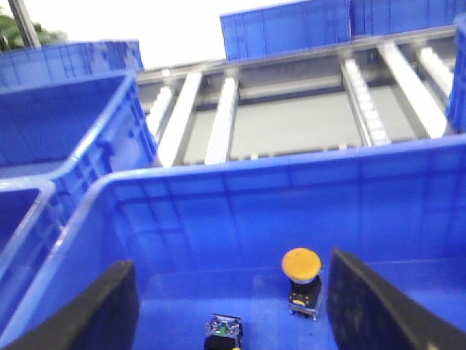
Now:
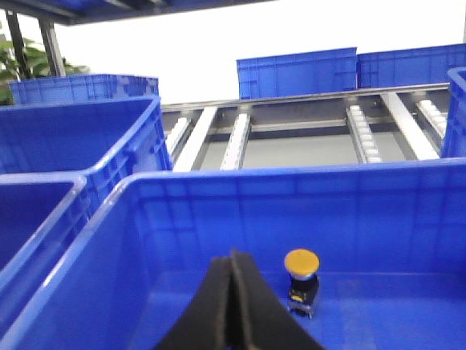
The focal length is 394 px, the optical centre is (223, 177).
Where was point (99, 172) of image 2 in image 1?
[69, 173]
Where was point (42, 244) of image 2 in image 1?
[9, 270]
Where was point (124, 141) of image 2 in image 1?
[96, 133]
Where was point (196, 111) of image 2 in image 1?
[179, 80]
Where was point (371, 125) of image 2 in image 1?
[369, 83]
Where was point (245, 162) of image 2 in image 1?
[235, 136]
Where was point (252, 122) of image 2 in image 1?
[240, 88]
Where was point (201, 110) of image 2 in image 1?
[184, 79]
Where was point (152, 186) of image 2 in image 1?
[130, 187]
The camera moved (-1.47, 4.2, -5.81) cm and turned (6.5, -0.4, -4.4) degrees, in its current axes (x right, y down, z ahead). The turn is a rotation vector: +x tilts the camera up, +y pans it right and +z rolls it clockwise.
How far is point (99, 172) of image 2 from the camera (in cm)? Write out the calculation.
In image 1: (69, 173)
Lens distortion: small
Without the rotation = (69, 173) rotated by (-6.5, 0.4, 4.4) degrees = (71, 206)
Disparity in y = 206 - 172 = 34 px
Pixels from centre = 206 - 177 = 29 px
Depth = (focal length * move down - pixels from centre * move ahead) / disparity = (394 * 4.2 - 29 * (-5.81)) / 34 = (1654.8 - (-168.49)) / 34 = 1823.29 / 34 = 53.6 cm
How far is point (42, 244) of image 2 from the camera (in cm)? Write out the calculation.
In image 1: (9, 270)
Lens distortion: small
Without the rotation = (9, 270) rotated by (-6.5, 0.4, 4.4) degrees = (-3, 301)
Disparity in y = 301 - 244 = 57 px
Pixels from centre = 301 - 177 = 124 px
Depth = (focal length * move down - pixels from centre * move ahead) / disparity = (394 * 4.2 - 124 * (-5.81)) / 57 = (1654.8 - (-720.44)) / 57 = 2375.24 / 57 = 41.7 cm
